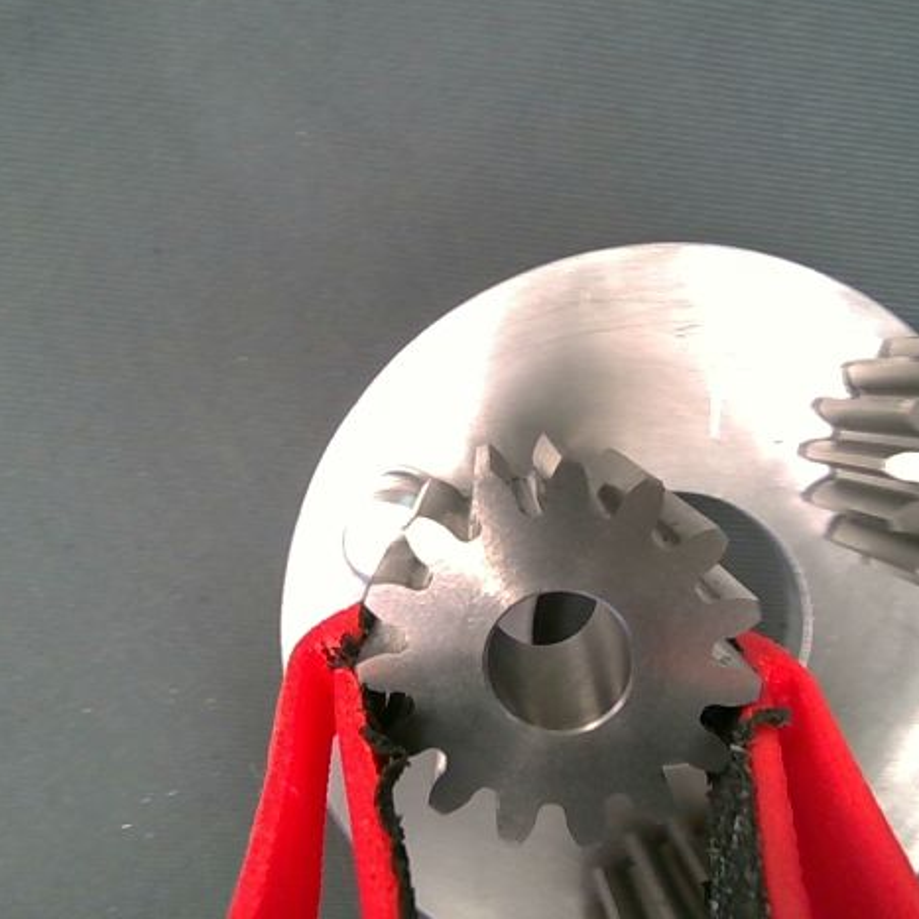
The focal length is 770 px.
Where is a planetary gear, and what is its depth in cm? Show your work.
Position in the image: (557, 654)
Endpoints: (472, 476), (651, 811)
Size in the image = √((651 - 472)² + (811 - 476)²) = 380 px
Real size ≈ 4.1 cm
Distance from the camera = focal length · real size / size in the image = 770 · 4.1 / 380 = 8.3 cm
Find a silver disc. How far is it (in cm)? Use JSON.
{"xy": [650, 368], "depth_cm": 12.4}
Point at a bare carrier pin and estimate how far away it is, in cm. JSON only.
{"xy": [388, 496], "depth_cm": 12.6}
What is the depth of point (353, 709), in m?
0.077
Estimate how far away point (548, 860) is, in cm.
12.3
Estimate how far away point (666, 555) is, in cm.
7.8
